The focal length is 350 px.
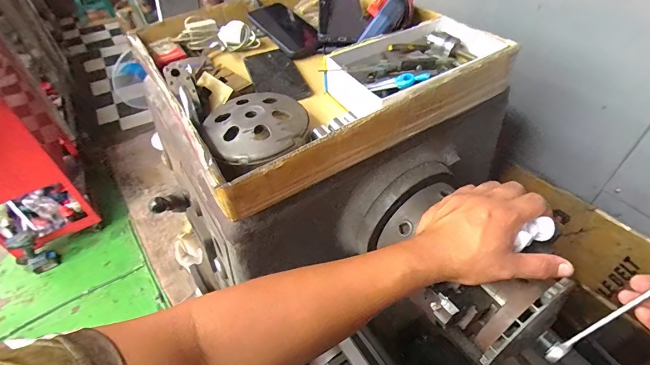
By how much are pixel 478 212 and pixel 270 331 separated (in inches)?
9.36

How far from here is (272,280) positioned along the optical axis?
323 millimetres

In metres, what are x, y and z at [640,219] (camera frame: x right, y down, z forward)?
(0.624, 0.073, 0.686)

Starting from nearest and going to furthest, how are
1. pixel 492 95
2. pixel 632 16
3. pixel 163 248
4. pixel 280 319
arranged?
pixel 280 319 < pixel 492 95 < pixel 632 16 < pixel 163 248

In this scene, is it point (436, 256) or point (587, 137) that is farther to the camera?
point (587, 137)

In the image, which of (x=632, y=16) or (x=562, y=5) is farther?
(x=562, y=5)

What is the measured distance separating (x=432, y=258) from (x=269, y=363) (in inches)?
7.11

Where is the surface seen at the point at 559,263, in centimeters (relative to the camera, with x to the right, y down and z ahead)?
(23.2, 8.0, 34.2)

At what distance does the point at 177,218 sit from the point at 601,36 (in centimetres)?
180.5

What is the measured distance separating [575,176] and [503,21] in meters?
0.370

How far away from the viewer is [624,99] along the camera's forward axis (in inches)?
24.29

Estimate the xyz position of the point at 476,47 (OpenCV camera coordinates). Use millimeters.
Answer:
(229, -204, 523)

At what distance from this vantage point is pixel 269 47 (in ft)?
2.006

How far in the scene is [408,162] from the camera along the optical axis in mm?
458

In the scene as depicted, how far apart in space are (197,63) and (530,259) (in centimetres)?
51.4

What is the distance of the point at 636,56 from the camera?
23.06 inches

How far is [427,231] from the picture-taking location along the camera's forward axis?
0.378 meters

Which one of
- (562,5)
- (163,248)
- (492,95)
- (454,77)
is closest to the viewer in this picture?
(454,77)

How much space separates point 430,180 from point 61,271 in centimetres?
200.8

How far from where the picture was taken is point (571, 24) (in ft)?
2.133

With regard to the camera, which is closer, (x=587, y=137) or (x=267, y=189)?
(x=267, y=189)

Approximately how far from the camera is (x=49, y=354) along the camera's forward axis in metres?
0.222

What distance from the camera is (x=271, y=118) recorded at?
406 mm
